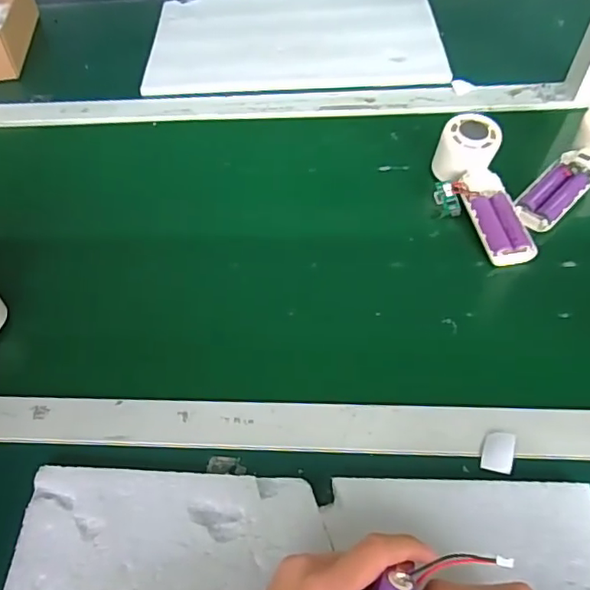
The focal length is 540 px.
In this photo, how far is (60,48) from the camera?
2.671ft

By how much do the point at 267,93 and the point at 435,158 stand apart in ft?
0.826

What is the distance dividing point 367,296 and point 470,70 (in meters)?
0.461

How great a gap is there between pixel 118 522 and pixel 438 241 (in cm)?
39.4

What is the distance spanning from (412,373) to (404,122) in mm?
338

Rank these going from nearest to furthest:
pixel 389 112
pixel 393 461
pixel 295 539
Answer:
pixel 295 539 < pixel 393 461 < pixel 389 112

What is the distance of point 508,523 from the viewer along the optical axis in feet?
1.269

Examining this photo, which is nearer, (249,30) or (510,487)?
(510,487)

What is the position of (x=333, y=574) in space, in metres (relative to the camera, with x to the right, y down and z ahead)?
(0.019, 0.148, 0.288)

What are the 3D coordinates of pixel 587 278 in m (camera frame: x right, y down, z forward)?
(0.265, -0.015, 0.540)

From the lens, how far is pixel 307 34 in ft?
2.673

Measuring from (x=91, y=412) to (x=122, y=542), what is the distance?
117 millimetres

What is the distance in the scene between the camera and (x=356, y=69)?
0.756 m

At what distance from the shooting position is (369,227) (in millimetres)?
582

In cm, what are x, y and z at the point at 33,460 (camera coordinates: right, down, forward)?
(-20.4, 12.9, 40.0)

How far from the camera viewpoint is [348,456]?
0.428 metres

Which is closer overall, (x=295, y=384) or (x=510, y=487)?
(x=510, y=487)

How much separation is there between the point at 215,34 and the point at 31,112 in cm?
29.1

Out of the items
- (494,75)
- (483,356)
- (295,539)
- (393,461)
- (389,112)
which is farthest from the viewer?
(494,75)

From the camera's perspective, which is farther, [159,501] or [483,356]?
[483,356]

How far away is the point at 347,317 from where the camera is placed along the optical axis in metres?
0.519

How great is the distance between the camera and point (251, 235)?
1.845 feet

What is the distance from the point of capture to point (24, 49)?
0.790 meters
